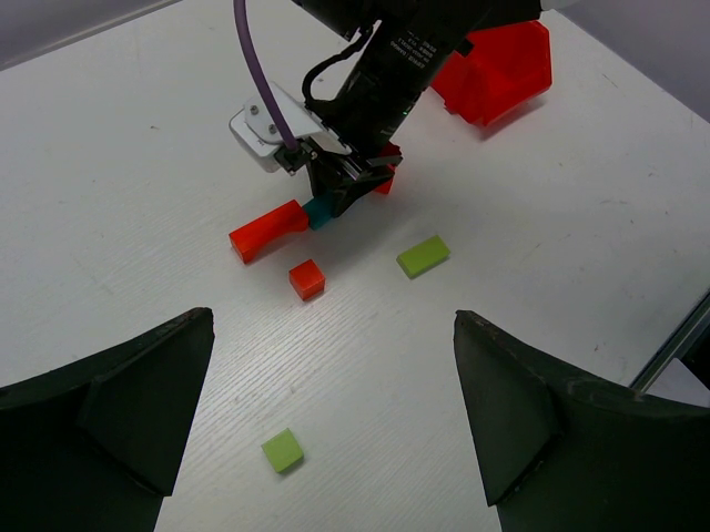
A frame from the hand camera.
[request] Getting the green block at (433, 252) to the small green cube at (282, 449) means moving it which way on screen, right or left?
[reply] left
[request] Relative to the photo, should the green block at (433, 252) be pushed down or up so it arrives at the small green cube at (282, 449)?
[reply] down
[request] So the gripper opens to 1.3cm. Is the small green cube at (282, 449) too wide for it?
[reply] yes
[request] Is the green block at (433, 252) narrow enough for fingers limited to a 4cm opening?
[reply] yes
